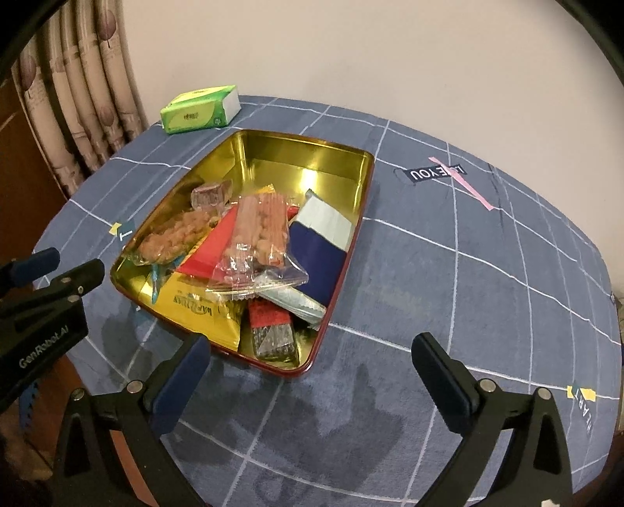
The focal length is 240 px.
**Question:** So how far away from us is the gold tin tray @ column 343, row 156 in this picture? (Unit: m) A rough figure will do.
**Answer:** 0.25 meters

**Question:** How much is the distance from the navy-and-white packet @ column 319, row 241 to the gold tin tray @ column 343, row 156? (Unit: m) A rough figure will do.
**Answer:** 0.13 meters

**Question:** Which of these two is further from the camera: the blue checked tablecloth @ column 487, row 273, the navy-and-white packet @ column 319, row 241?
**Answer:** The blue checked tablecloth

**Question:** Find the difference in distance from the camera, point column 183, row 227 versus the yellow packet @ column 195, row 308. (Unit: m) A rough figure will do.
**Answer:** 0.03 meters

